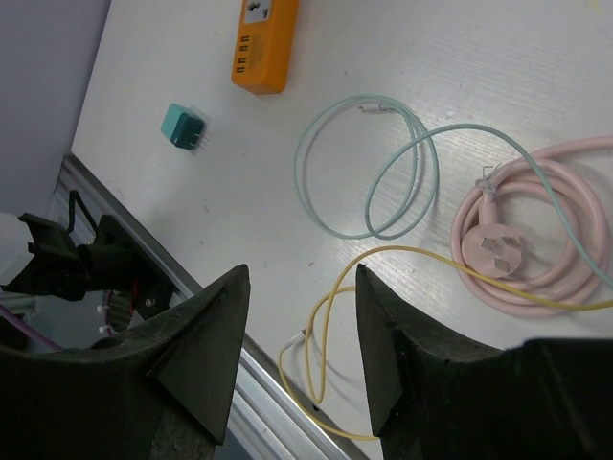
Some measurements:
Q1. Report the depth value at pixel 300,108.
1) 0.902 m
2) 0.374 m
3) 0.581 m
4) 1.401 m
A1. 2) 0.374 m

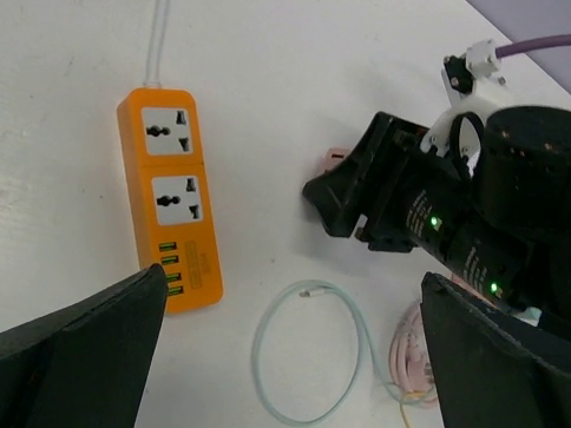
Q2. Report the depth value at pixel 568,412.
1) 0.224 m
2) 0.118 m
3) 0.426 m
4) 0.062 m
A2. 4) 0.062 m

